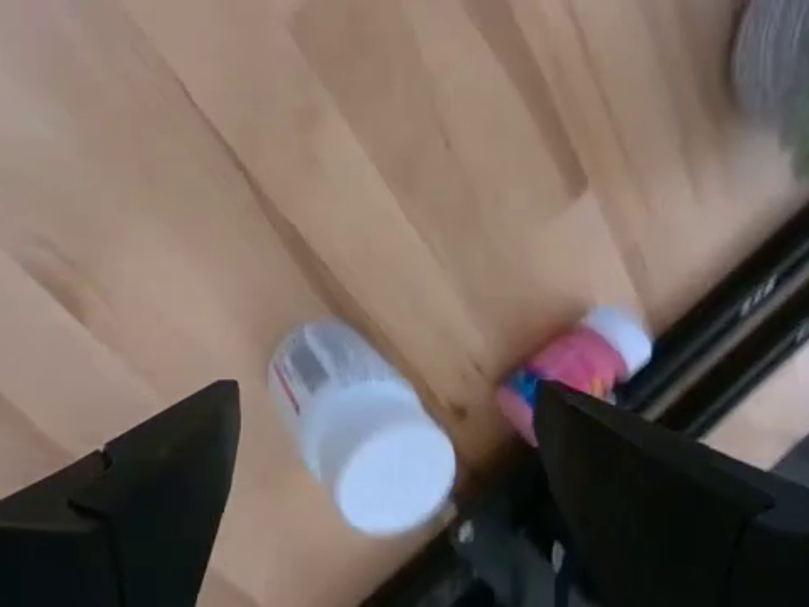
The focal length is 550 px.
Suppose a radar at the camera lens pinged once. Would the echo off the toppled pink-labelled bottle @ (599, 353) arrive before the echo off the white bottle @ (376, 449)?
no
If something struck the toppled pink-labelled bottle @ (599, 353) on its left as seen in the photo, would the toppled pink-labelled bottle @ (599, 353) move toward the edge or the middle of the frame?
the edge
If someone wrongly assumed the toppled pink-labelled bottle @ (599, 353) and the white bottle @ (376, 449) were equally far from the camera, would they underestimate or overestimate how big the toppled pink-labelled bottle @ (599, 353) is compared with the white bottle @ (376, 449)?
underestimate
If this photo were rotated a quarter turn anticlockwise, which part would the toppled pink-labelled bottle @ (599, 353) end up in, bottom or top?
top
